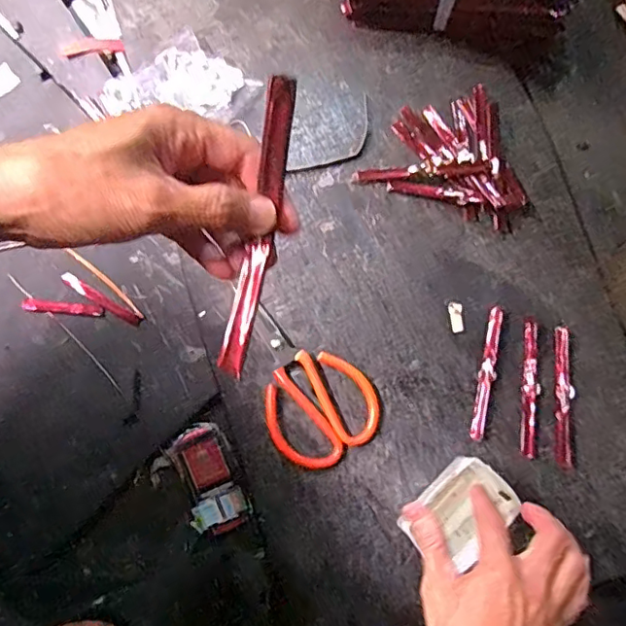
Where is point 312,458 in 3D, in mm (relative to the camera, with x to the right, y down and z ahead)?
(-2, 150, 562)

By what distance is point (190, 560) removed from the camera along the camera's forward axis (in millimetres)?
556

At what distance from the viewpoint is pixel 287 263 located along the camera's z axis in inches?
23.90

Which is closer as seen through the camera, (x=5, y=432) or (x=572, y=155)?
(x=5, y=432)

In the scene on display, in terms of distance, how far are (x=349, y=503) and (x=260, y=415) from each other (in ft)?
0.418

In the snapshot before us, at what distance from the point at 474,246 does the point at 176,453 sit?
1.292ft

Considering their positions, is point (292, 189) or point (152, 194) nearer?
point (152, 194)

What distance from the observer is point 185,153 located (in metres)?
0.264

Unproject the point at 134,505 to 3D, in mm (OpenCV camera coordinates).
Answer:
(-192, 207, 567)

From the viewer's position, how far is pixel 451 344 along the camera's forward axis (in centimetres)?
59.7

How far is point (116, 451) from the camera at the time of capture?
0.575 metres

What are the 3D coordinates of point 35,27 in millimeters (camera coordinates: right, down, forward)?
(-344, -351, 664)

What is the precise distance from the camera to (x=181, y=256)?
0.617 metres

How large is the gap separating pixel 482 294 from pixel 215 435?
0.326m

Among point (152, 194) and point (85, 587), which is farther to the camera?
point (85, 587)

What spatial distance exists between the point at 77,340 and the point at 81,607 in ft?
0.903

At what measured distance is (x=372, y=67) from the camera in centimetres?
66.5

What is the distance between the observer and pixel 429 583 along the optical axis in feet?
1.335

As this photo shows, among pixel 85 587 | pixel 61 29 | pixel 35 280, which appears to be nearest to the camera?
pixel 85 587

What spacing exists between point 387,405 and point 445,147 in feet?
0.955

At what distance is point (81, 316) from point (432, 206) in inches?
16.10

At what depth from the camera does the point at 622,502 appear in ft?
1.834

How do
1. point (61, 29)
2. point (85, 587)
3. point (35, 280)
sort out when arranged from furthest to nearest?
point (61, 29) > point (35, 280) > point (85, 587)
